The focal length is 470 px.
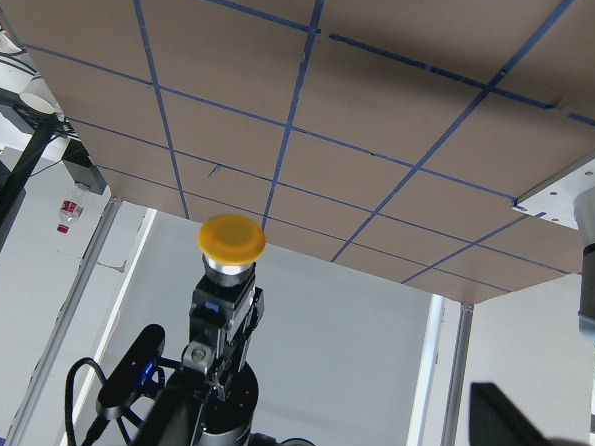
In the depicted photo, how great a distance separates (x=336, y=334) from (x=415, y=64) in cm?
206.4

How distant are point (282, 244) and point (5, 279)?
1.702 metres

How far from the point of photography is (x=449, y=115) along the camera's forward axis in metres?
0.682

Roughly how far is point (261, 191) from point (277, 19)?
1.838 ft

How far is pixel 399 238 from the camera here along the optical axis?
1.174m

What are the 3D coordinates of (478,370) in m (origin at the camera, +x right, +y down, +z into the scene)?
(0.953, 0.778, 2.453)

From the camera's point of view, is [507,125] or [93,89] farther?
[93,89]

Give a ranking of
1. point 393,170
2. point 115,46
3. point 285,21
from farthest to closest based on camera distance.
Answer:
point 393,170 → point 115,46 → point 285,21

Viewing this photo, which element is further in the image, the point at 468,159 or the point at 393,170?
the point at 393,170

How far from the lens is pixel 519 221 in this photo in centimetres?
92.7

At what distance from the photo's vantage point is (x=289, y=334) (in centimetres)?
247.7

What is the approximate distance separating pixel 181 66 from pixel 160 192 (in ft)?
2.082

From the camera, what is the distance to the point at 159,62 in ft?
2.439

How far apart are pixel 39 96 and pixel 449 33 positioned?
2.779 feet

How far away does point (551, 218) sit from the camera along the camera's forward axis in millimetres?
859

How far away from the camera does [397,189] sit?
36.82 inches

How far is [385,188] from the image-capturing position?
3.092 ft

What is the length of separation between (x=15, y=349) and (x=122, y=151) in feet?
5.595

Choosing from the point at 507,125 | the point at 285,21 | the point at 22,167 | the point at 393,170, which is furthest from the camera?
the point at 22,167

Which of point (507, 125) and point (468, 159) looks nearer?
point (507, 125)

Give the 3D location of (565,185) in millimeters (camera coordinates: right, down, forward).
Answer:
(429, -60, 749)

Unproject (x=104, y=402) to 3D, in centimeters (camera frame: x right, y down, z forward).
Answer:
(-16.8, 15.6, 40.0)

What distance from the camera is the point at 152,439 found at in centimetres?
11.4
